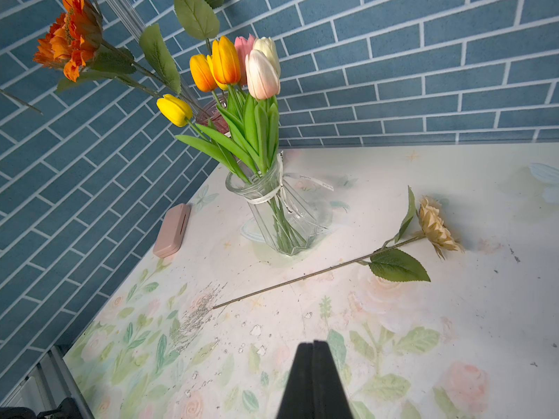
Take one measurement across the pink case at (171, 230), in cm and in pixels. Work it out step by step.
Actual span ≈ 15.7 cm
Edge pixels: (162, 257), (182, 203)
Span in the image = sqrt((182 - 162)^2 + (257 - 203)^2) = 58 px
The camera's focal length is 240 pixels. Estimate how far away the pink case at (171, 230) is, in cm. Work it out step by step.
Depth = focal length * actual span / span in the image = 240 * 15.7 / 58 = 65.0 cm
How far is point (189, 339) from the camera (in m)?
0.46
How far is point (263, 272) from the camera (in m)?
0.48
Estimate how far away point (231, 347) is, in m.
0.42
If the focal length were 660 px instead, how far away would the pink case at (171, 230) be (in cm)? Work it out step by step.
Depth = focal length * actual span / span in the image = 660 * 15.7 / 58 = 178.7 cm
